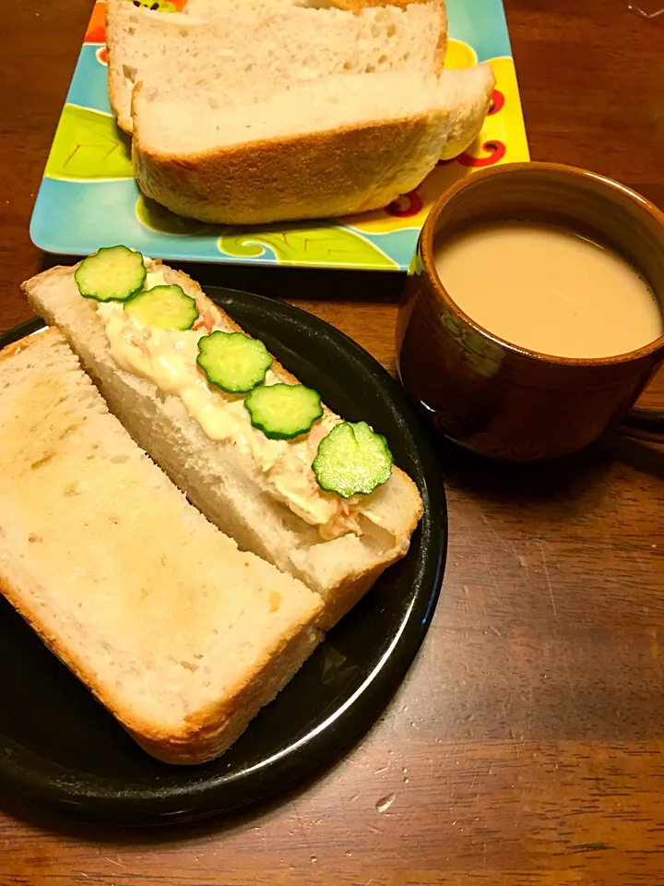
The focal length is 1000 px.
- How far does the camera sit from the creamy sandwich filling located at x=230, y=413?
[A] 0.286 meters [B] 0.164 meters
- [A]
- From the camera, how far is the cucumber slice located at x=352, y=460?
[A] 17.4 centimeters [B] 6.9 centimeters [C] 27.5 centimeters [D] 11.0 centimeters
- [C]
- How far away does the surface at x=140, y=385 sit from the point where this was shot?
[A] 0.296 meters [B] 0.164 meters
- [A]
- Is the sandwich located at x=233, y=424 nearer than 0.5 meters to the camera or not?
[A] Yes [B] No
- [A]
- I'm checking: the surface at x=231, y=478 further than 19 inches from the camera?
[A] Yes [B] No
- [B]
